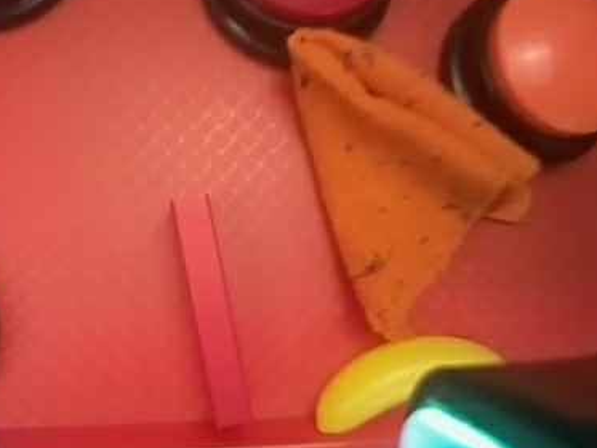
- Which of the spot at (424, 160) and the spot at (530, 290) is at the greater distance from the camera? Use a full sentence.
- Between the spot at (424, 160) and the spot at (530, 290), the one lying at greater depth is the spot at (530, 290).
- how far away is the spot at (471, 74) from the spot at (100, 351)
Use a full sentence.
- From the spot at (100, 351) to the spot at (471, 74) it is 20.2 cm.
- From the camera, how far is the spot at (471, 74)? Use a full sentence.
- The z-distance from the camera to the spot at (471, 74) is 24.7 cm.
